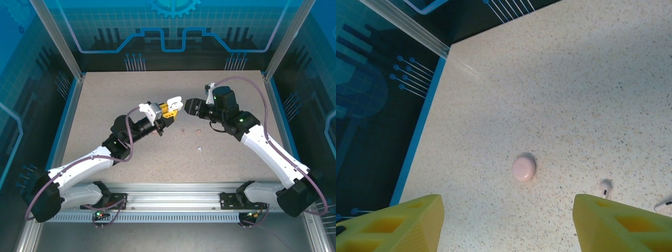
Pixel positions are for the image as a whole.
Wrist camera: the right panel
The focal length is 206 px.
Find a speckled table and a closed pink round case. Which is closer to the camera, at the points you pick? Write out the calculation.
Speckled table: at (556, 79), depth: about 43.7 cm
Closed pink round case: at (524, 169), depth: about 38.7 cm
Comparison: 38.7 < 43.7
Closer to the camera: closed pink round case
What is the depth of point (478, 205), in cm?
45.1
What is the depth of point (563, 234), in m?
0.326
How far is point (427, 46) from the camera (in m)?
0.795
